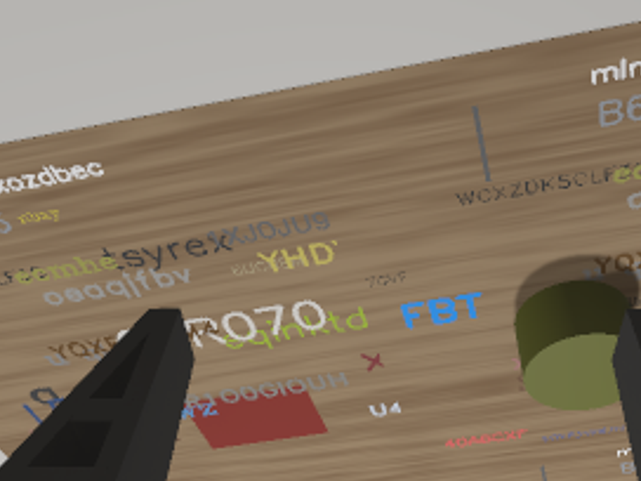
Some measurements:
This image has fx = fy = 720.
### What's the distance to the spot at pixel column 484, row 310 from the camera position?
23.8 centimetres, roughly.

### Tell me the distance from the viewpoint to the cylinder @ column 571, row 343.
Close to 21.4 centimetres.

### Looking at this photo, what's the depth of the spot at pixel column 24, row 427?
The spot at pixel column 24, row 427 sits about 30.1 centimetres away.

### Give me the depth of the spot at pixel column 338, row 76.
About 18.0 centimetres.

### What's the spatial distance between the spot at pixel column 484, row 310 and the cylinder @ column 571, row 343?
My estimate is 3.3 centimetres.

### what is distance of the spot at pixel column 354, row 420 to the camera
The spot at pixel column 354, row 420 sits about 28.7 centimetres away.

